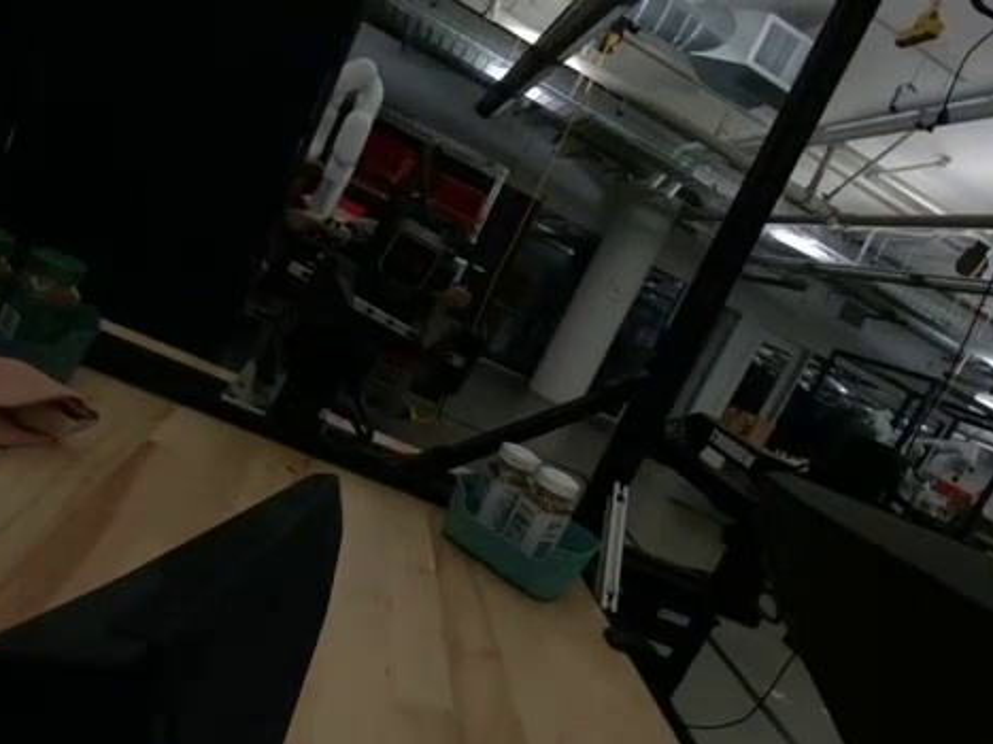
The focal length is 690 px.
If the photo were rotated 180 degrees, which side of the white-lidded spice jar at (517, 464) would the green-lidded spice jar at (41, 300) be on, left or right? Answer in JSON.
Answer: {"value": "right"}
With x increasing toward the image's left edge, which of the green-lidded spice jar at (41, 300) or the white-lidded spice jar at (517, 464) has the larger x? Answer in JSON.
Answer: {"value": "the green-lidded spice jar"}
